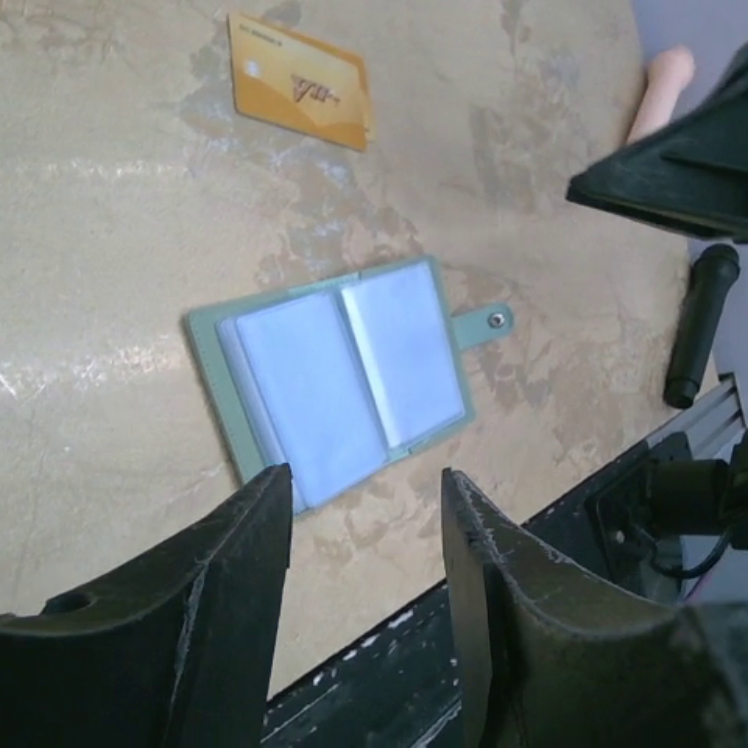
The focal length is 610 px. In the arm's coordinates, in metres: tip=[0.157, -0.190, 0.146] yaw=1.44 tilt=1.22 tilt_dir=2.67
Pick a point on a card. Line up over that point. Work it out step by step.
Card: pixel (289, 84)
Spot straight below the gripper: (150, 497)
Gap right in the image ≈ 0.049 m
Gap up in the image ≈ 0.218 m
Image right, in the arm's axes = (cos(yaw), sin(yaw)) = (cos(1.44), sin(1.44)) = (0.130, 0.991)
Image up, in the arm's axes = (-sin(yaw), cos(yaw)) = (-0.991, 0.130)
Move = gap right * image right + gap up * image up = 0.049 * (0.130, 0.991) + 0.218 * (-0.991, 0.130) = (-0.210, 0.077) m
New position = tip + move = (0.157, -0.190) + (-0.210, 0.077) = (-0.053, -0.113) m
Length of the move = sqrt((-0.210)^2 + 0.077^2) = 0.224 m
Already lined up (within 0.02 m)? 0.224 >= 0.02, so no
